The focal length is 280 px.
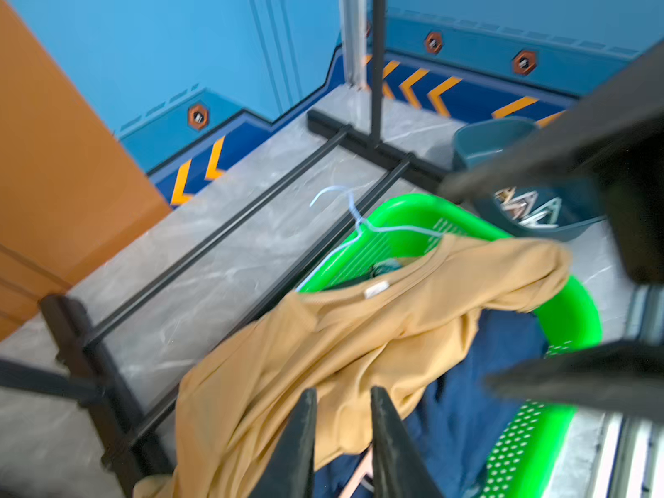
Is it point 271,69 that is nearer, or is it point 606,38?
point 606,38

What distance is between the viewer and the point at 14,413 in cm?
38.5

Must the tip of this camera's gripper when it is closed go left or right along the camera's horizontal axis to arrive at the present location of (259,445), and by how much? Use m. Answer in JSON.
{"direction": "left", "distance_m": 0.061}

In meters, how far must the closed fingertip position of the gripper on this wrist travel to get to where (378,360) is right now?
0.161

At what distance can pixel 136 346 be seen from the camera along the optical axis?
415 mm

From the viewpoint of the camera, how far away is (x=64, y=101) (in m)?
0.392

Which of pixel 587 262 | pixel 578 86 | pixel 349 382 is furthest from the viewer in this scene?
pixel 578 86

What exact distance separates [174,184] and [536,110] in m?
0.758

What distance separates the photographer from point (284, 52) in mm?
616

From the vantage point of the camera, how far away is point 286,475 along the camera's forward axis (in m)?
0.062

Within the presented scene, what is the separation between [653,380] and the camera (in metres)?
0.073

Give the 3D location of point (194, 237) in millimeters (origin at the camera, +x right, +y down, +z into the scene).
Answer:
(-247, -20, 518)

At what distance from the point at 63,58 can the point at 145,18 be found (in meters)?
0.120

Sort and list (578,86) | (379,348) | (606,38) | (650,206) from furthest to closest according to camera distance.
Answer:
(578,86) > (606,38) > (379,348) > (650,206)

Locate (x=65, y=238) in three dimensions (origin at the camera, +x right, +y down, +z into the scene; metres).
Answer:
(-0.420, -0.015, 0.464)

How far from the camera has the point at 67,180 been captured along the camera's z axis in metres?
0.432

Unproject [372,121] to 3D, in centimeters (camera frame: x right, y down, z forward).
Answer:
(7.6, -22.3, 51.6)

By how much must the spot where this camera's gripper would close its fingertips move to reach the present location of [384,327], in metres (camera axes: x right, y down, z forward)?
(0.044, 0.019, 0.160)

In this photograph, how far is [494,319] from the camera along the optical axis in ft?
0.942

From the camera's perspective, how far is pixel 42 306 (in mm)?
422

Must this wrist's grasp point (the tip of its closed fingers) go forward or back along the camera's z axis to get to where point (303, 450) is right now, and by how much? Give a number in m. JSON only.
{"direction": "back", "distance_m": 0.027}

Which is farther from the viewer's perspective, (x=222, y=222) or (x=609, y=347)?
(x=222, y=222)

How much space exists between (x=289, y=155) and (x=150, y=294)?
36.1 cm

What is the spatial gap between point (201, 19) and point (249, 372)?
0.528m

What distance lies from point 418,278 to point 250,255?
0.299m

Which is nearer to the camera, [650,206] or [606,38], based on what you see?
[650,206]

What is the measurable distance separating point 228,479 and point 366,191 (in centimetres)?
44.0
